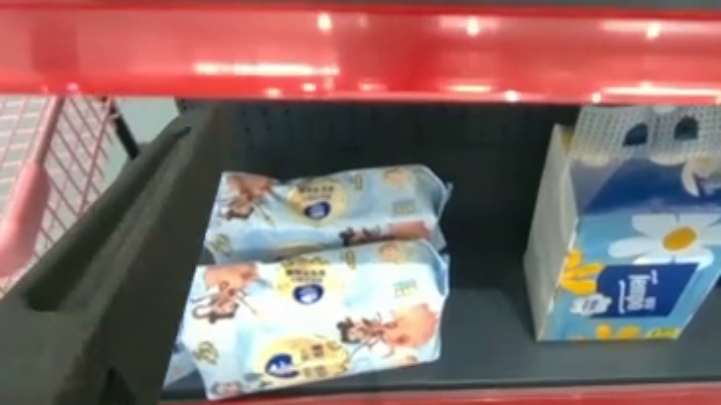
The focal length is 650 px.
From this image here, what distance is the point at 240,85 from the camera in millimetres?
268

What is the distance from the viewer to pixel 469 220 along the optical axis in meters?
0.690

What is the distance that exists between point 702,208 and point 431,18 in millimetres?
308

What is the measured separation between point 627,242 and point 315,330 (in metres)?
0.252

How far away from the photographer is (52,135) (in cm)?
52.8

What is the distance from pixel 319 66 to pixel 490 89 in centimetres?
7.1

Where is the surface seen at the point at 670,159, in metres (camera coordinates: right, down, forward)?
(0.235, -0.032, 0.469)

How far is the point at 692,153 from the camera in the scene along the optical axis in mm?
467

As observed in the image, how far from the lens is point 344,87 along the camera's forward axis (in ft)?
0.877

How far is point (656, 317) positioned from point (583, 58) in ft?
1.279

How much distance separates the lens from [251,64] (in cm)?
26.5

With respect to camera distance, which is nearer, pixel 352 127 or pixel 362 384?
pixel 362 384

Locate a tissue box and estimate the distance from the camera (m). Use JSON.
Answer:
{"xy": [635, 226], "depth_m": 0.461}

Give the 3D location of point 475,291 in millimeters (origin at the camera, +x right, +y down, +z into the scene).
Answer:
(115, 87, 641)

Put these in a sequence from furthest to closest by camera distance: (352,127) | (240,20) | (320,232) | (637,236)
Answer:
(352,127) → (320,232) → (637,236) → (240,20)

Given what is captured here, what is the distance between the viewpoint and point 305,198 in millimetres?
603

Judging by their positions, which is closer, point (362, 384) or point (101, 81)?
point (101, 81)

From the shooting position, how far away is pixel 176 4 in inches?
10.27
